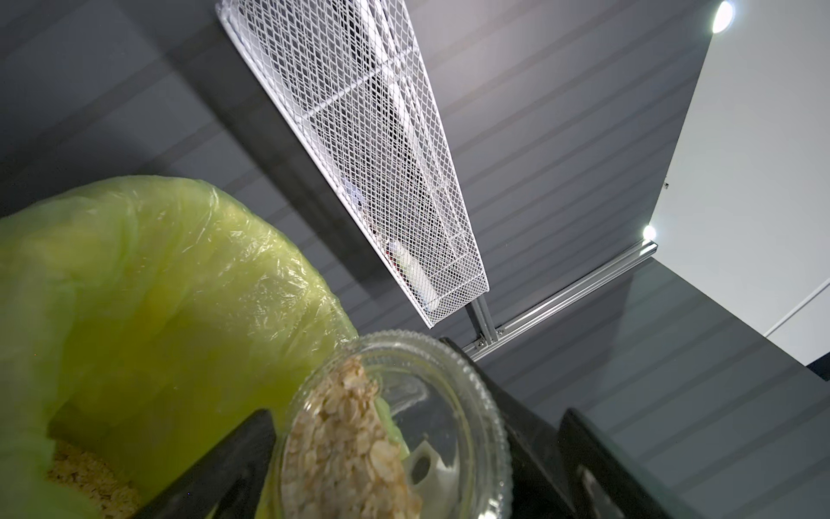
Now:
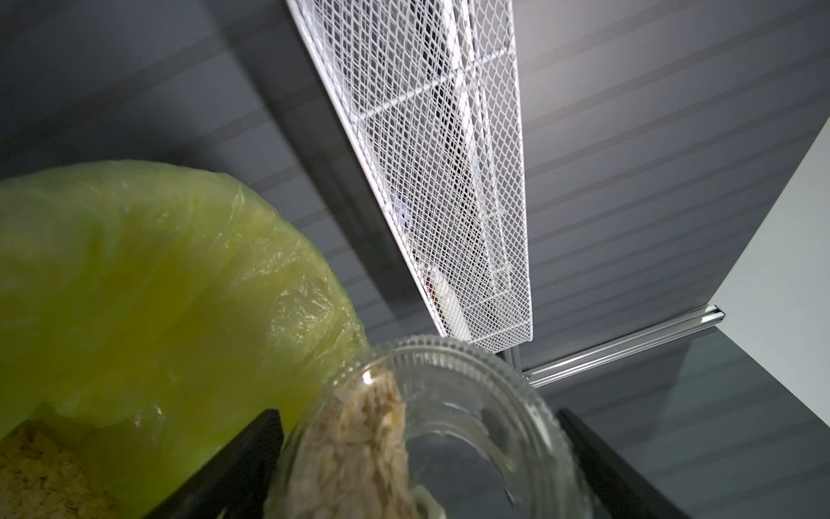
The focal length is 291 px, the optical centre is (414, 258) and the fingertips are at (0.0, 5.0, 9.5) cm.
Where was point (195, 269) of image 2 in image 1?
[187, 261]
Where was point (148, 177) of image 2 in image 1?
[147, 185]
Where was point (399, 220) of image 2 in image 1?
[352, 200]
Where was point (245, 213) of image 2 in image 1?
[220, 210]
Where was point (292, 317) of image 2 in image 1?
[274, 297]
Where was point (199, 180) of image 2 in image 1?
[181, 185]
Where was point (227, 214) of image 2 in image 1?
[206, 211]
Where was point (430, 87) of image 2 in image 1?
[362, 82]
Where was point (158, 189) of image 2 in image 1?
[156, 193]
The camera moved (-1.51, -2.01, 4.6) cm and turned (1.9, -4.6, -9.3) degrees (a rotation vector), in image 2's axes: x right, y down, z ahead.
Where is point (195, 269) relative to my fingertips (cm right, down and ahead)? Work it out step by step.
Same point in image 1: (187, 261)
Lens distortion: small
Without the rotation = (187, 261) rotated by (-1.9, 4.6, 9.3) degrees = (224, 237)
Disparity in y = 237 − 269 = -32 px
Pixels from centre = 237 − 258 = -21 px
Depth = (focal length × move down − pixels from centre × move ahead) / disparity = (291 × (-2.01) − (-21) × 4.6) / (-32) = (-584.91 − (-96.6)) / (-32) = -488.31 / (-32) = 15.3 cm
Right of the camera = (x − centre x) × depth / focal length = (195 − 414) × 15.3 / 291 = -11.5 cm
Down from the camera = (y − centre y) × depth / focal length = (269 − 258) × 15.3 / 291 = 0.6 cm
Offset = (right, down, depth) − fingertips = (-11.5, 0.6, 15.3) − (0.0, 5.0, 9.5) = (-11.5, -4.4, 5.8) cm
If I closed now, would that point be between the fingertips? no
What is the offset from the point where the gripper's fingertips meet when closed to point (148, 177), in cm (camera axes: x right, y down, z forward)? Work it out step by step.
Same point in image 1: (147, 185)
Lens distortion: small
Without the rotation = (147, 185) rotated by (-1.9, 4.6, 9.3) degrees = (202, 162)
Disparity in x = 202 − 148 = 54 px
Pixels from centre = 202 − 414 = -212 px
Depth = (focal length × move right − pixels from centre × move ahead) / disparity = (291 × (-1.51) − (-212) × 4.6) / 54 = (-439.41 − (-975.2)) / 54 = 535.79 / 54 = 9.9 cm
Right of the camera ≈ -9.1 cm
Down from the camera ≈ -2.6 cm
Offset = (right, down, depth) − fingertips = (-9.1, -2.6, 9.9) − (0.0, 5.0, 9.5) = (-9.1, -7.6, 0.4) cm
If I closed now, would that point be between the fingertips? no
